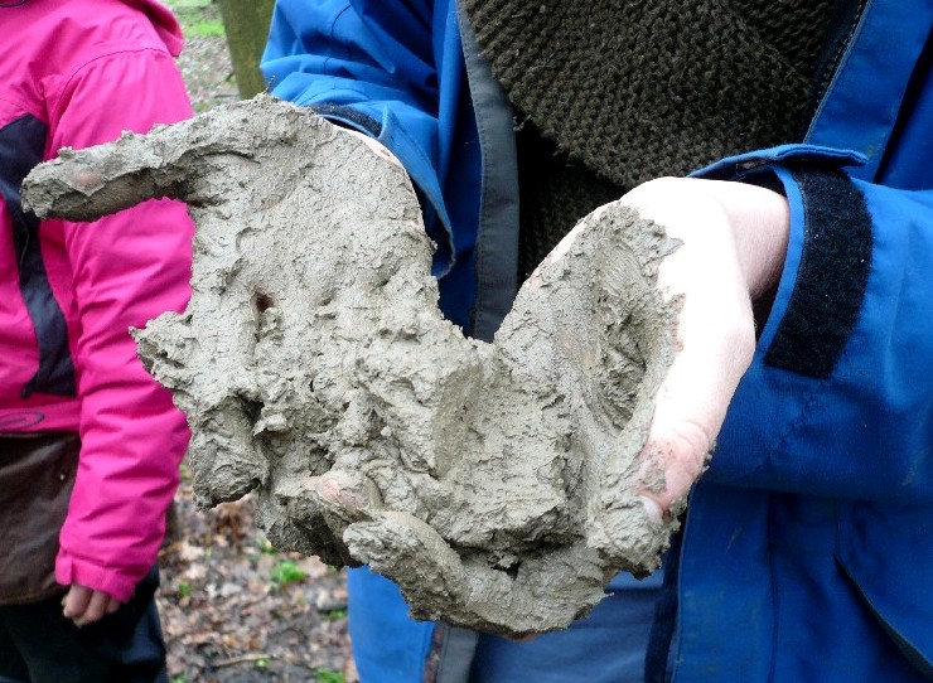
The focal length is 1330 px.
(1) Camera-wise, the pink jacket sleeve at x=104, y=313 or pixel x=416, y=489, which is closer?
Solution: Pixel x=416, y=489, I think.
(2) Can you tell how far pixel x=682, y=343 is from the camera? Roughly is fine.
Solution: It's roughly 23 inches from the lens.
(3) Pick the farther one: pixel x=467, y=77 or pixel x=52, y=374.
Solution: Pixel x=52, y=374, I'd say.
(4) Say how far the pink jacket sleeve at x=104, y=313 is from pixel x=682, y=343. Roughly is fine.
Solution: That's roughly 19 inches.
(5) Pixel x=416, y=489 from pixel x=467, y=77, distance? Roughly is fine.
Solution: I get 11 inches.
